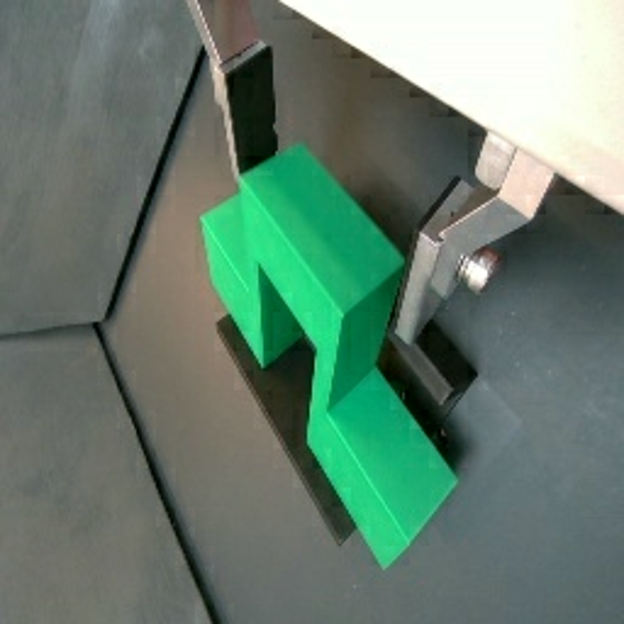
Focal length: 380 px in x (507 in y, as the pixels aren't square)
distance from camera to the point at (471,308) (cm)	18.6
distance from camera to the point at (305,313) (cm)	14.3
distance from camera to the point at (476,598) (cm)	18.4
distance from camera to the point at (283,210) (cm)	13.9
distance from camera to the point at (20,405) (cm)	35.3
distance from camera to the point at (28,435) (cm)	34.1
